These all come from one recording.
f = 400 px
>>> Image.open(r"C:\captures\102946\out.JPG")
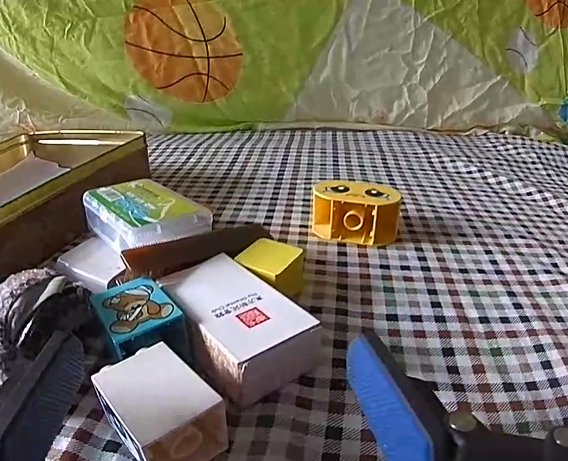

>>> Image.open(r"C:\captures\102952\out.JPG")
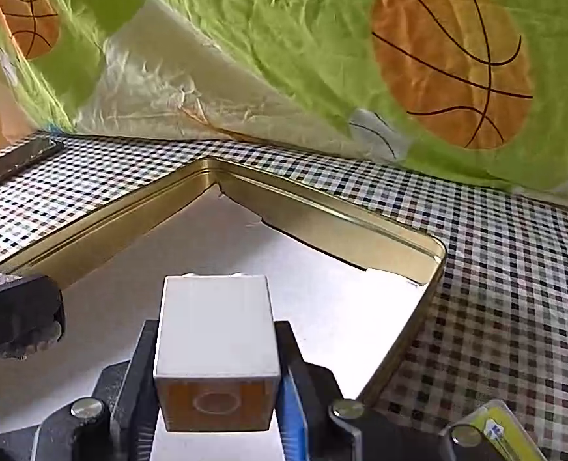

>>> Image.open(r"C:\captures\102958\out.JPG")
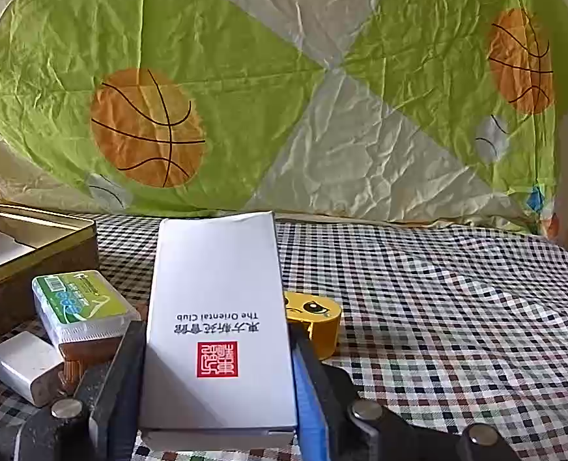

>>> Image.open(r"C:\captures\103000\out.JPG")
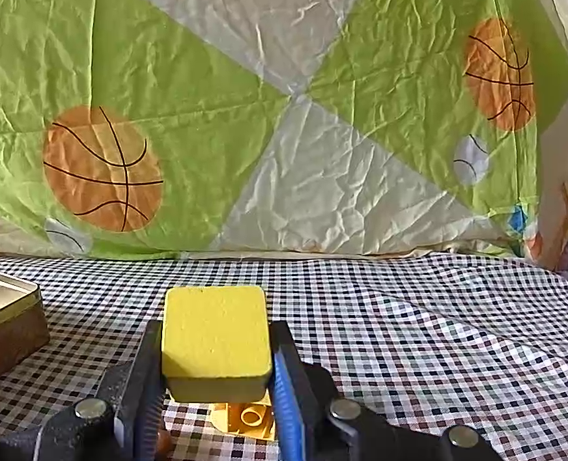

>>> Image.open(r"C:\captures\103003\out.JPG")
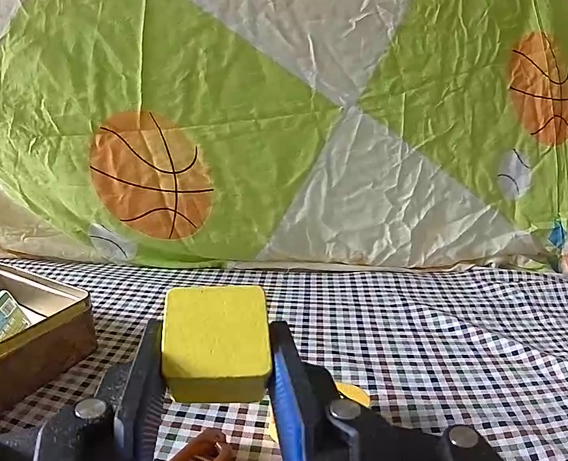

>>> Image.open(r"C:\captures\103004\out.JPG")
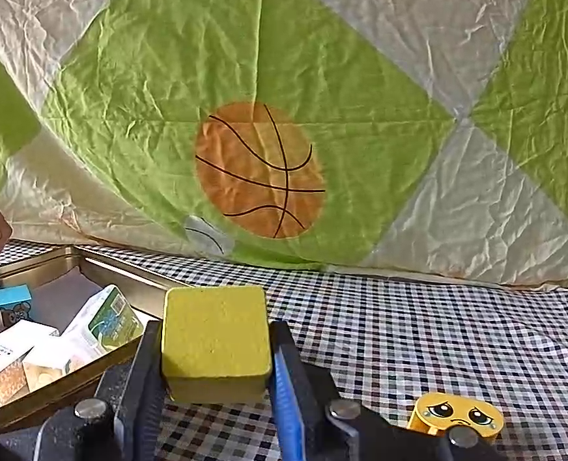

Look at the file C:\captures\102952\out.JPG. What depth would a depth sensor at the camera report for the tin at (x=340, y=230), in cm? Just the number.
26.3
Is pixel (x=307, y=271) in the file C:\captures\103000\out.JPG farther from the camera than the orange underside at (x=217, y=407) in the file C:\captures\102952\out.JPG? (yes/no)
yes
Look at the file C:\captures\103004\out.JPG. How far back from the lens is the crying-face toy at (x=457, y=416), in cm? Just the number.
21.2
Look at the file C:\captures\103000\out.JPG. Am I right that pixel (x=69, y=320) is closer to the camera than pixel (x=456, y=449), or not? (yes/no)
no
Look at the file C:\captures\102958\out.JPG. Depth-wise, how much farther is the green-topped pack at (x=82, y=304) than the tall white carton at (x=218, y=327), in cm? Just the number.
10.2
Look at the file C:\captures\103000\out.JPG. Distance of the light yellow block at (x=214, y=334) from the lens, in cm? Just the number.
10.5
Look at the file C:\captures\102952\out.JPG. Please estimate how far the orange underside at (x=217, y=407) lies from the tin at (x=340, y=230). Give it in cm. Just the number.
18.2
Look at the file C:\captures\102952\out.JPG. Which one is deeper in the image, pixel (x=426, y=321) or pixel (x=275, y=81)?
pixel (x=275, y=81)
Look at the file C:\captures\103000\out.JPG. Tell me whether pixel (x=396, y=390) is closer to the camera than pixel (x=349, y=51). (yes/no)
yes
